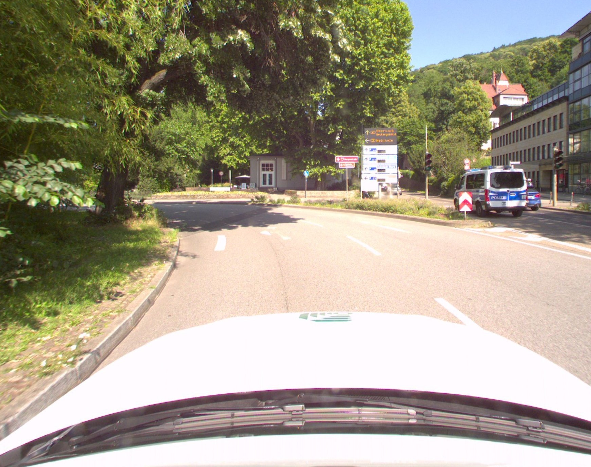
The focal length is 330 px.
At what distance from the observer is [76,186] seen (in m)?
3.45

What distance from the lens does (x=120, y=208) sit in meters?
12.5

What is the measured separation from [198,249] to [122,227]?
13.4 ft

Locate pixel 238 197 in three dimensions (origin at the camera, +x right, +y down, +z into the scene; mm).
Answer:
(-6111, -4039, 36596)

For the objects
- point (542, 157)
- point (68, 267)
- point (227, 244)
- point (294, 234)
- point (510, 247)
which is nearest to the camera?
point (68, 267)

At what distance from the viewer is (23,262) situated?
196 inches

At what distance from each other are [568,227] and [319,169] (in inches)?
1173

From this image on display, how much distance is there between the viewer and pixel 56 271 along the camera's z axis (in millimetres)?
5779

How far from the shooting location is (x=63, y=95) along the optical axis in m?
5.40

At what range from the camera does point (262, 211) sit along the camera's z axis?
21.3m

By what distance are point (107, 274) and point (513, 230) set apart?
457 inches

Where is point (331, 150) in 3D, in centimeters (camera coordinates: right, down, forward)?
(433, -976, 3827)

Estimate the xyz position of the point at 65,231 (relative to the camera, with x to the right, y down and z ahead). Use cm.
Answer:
(-533, -11, 824)

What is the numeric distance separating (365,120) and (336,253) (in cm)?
4203

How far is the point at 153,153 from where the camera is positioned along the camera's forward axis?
12.6 m

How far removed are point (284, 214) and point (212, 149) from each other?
2233 inches

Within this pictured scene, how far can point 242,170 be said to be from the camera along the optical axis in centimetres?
7818

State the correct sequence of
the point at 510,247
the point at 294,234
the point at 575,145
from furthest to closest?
the point at 575,145
the point at 294,234
the point at 510,247

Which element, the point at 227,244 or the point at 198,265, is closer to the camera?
the point at 198,265

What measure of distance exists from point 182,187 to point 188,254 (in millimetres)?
39565

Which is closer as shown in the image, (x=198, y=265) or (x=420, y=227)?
(x=198, y=265)

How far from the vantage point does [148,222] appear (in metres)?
12.6

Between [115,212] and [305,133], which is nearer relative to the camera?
[115,212]
